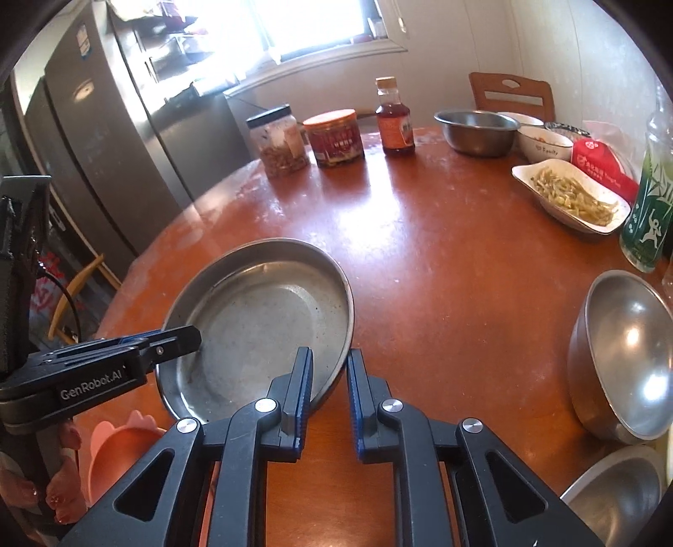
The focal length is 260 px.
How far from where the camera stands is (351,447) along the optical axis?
14.5cm

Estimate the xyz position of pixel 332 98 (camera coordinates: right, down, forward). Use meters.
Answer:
(0.003, -0.923, 1.023)

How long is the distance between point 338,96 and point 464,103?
24.69 inches

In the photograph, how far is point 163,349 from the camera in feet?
0.430

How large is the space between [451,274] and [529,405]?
0.434 ft

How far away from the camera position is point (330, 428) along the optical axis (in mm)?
157

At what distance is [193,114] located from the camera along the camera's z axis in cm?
78.4

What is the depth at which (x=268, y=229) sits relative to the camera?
0.352 meters

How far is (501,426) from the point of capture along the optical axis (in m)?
0.123

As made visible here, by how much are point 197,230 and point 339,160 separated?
294mm

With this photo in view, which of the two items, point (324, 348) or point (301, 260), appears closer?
point (324, 348)

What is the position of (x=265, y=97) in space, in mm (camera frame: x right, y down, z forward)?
(-340, -963, 1026)

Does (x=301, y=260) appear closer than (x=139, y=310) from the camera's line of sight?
Yes

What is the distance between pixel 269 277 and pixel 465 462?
0.161 m

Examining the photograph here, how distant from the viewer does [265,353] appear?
0.488 feet

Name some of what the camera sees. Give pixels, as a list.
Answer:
- grey fridge [105,139]
- big bowl [627,358]

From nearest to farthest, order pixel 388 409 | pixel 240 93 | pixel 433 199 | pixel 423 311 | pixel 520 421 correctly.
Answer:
pixel 388 409 < pixel 520 421 < pixel 423 311 < pixel 433 199 < pixel 240 93

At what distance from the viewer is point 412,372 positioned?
16.9 cm
